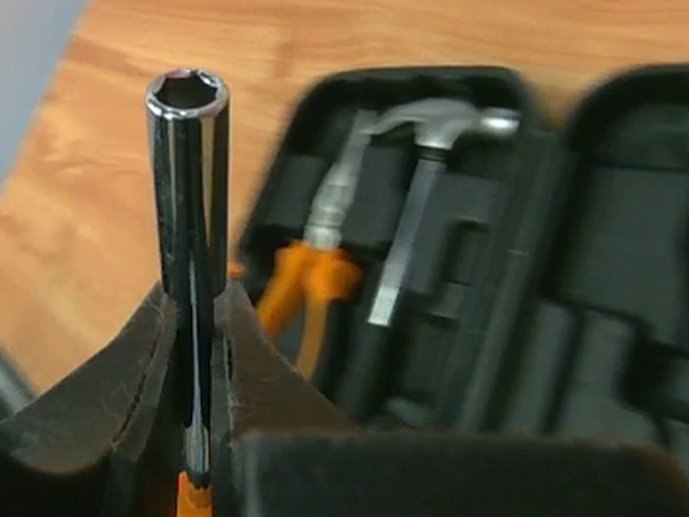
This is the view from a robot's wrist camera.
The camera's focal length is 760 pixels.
<question>What's the range from the camera to point (559, 308)?</question>
<answer>28.2 centimetres.</answer>
<question>What's the depth to point (300, 315)?</question>
<answer>36.3 centimetres.</answer>
<question>From this vantage point, how far off is point (582, 230)?</question>
<answer>29.3 centimetres.</answer>
<question>Work out how far point (491, 251) is from point (559, 308).</question>
<answer>3.3 centimetres.</answer>
<question>Point (582, 230) to point (162, 313), how far?</question>
<answer>20.7 centimetres.</answer>
